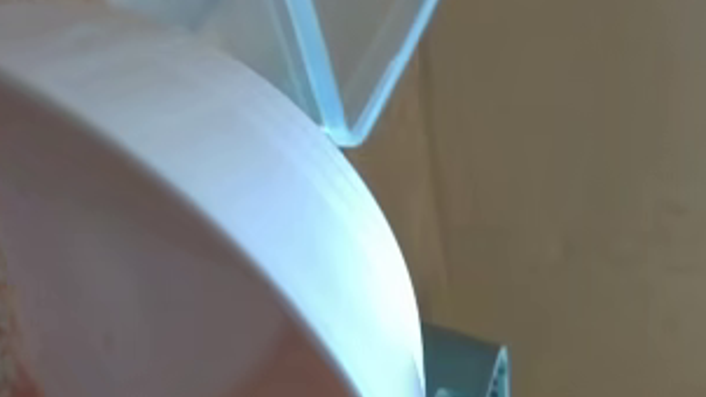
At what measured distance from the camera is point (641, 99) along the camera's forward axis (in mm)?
627

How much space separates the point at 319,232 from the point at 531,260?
797mm

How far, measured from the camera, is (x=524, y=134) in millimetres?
709

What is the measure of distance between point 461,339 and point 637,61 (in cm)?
32.3

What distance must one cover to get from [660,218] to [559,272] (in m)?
0.16

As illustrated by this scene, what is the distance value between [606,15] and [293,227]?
0.56 meters

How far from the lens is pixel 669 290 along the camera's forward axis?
809 millimetres

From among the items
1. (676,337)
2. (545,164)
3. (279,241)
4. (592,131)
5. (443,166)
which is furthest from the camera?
(676,337)

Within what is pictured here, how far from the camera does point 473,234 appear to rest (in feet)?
2.81

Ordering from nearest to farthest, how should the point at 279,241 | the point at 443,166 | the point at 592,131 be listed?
the point at 279,241, the point at 592,131, the point at 443,166

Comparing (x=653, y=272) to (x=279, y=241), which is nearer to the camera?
(x=279, y=241)

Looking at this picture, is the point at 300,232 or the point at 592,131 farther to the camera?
the point at 592,131

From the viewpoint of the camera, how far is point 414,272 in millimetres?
775

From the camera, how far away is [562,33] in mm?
609

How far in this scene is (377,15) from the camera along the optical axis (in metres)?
0.36

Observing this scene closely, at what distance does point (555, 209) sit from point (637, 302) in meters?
0.17

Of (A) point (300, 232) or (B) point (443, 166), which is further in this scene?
(B) point (443, 166)

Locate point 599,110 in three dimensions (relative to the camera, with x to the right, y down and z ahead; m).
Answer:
(0.218, -0.078, 0.653)

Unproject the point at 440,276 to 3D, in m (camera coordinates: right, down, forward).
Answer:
(0.103, 0.091, 0.881)

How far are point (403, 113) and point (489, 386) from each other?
27.9 centimetres

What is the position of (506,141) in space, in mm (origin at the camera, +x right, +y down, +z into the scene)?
(149, -56, 726)

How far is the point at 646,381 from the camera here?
970 mm

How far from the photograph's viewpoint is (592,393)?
1042mm
